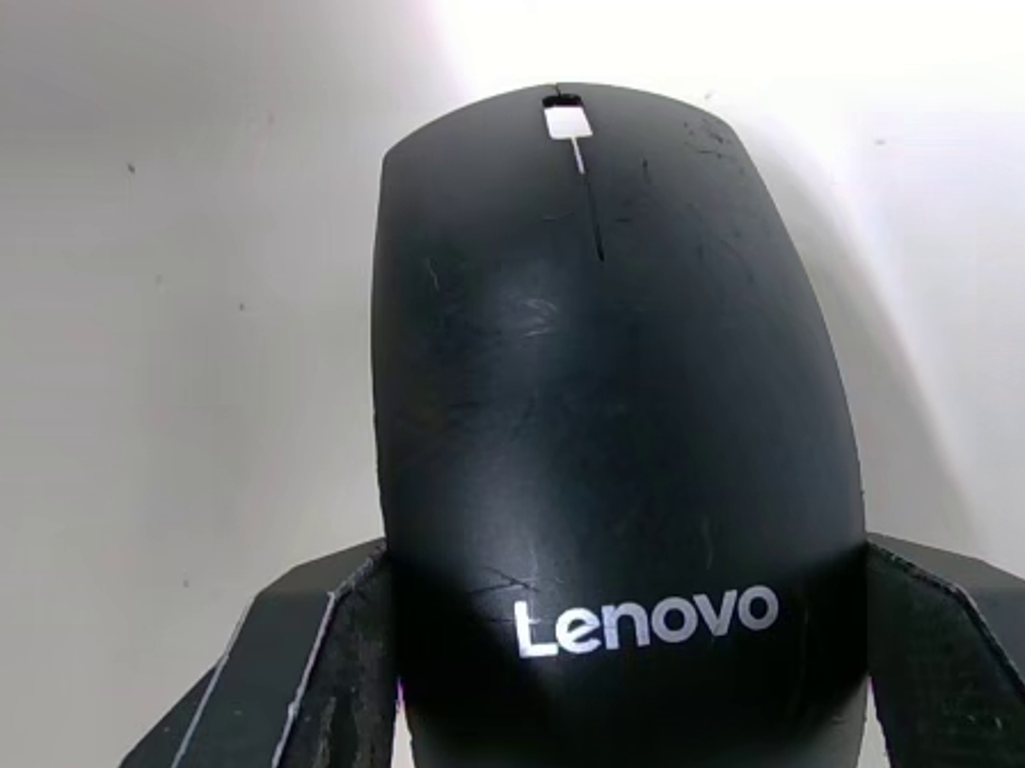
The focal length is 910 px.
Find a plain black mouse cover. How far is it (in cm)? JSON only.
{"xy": [621, 492], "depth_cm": 8.5}
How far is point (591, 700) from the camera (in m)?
0.081
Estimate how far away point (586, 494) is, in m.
0.085
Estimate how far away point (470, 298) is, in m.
0.097
